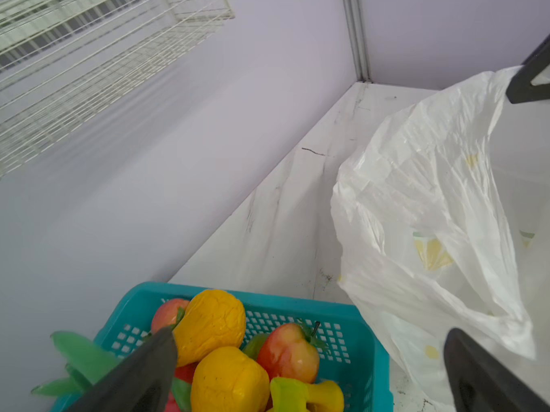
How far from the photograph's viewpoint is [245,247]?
520 millimetres

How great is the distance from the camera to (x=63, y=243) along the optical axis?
44.4 centimetres

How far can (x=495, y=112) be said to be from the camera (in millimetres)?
184

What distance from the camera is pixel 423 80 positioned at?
25.57 inches

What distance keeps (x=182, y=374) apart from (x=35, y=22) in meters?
0.380

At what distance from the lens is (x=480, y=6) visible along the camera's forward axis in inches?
18.37

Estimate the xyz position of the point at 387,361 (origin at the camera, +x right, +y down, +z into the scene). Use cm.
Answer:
(9.9, 12.7, 23.4)

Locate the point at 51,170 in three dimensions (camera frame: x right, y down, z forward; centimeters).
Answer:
(-29.2, -4.6, 40.6)

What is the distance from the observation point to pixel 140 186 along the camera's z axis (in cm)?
48.4

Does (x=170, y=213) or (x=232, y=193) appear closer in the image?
(x=170, y=213)

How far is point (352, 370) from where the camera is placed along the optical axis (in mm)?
321

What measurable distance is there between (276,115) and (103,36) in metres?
0.327

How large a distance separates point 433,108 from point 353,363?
270mm

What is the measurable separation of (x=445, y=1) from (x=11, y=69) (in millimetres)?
711

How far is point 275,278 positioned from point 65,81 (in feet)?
1.224

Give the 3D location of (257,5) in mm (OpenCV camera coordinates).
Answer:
(-31, -355, 504)

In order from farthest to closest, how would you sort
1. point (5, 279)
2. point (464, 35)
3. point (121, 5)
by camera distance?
point (464, 35)
point (5, 279)
point (121, 5)

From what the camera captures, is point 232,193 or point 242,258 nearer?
point 242,258

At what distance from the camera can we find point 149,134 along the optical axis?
465 mm

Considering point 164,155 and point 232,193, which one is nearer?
point 164,155

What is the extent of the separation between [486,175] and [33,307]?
584 millimetres

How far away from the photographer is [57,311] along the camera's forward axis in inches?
18.50

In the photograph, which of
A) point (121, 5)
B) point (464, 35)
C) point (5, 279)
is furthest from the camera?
point (464, 35)
